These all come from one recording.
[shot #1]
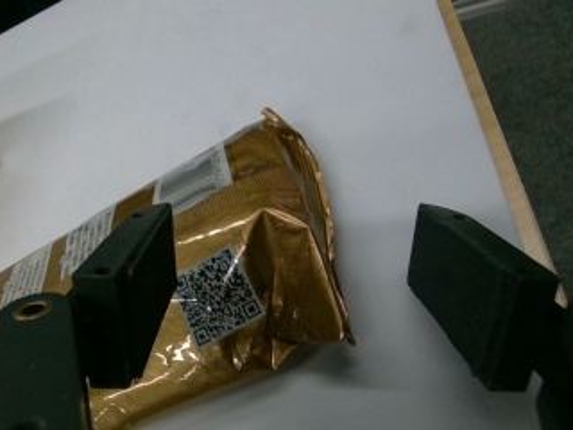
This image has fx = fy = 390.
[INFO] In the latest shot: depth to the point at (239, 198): 12.3 cm
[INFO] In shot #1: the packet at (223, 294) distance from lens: 11.2 cm
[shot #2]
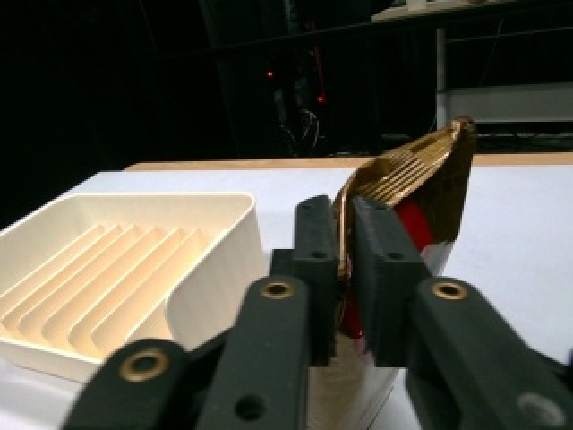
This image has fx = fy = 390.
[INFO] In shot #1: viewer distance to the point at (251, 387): 11.7 cm
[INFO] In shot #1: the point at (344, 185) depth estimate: 14.4 cm
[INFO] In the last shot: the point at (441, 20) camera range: 96.6 cm
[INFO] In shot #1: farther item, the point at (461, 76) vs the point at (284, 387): The point at (461, 76)
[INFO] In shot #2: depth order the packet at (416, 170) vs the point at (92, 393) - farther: The packet at (416, 170)
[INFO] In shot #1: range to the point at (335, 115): 16.3 cm
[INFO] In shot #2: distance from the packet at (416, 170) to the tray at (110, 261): 30.4 cm
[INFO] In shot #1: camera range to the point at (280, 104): 18.0 cm
